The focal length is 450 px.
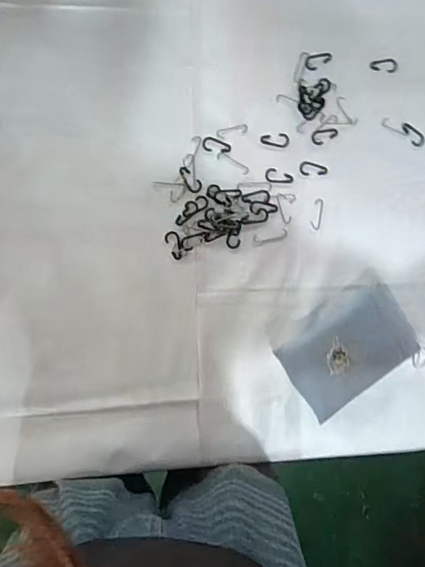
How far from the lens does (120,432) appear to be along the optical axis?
593 mm

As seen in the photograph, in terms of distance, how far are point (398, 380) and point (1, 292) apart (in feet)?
1.706

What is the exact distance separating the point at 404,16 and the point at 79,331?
59.4 cm

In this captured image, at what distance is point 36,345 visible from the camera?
1.881 ft

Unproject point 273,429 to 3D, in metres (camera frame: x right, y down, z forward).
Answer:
(0.082, 0.194, 0.604)

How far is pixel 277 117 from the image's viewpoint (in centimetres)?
57.8

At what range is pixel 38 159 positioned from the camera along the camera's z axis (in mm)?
565

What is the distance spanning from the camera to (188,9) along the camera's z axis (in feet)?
1.849

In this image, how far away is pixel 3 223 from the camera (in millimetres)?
567

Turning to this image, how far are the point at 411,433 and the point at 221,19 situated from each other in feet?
1.973

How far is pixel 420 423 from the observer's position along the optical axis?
60.3 cm

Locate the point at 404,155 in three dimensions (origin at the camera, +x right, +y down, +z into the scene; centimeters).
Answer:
(26.2, -17.4, 58.9)

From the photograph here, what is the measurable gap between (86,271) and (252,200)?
0.228 metres

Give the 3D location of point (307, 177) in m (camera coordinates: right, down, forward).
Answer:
(0.125, -0.140, 0.584)

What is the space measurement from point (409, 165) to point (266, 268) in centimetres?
24.3

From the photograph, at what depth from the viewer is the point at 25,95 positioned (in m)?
0.555

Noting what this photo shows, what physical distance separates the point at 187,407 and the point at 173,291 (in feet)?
0.491

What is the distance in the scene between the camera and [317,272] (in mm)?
590
